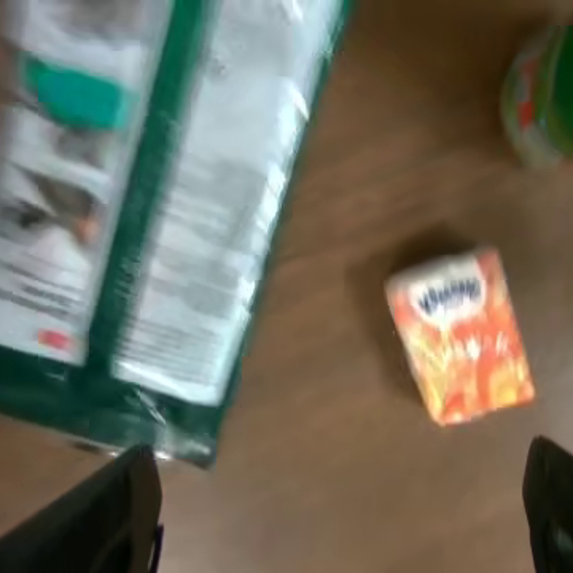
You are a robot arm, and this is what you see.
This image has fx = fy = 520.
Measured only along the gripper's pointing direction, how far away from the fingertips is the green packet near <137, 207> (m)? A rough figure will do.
Roughly 0.16 m ahead of the tips.

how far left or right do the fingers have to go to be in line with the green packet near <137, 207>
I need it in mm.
About 95 mm to the left.

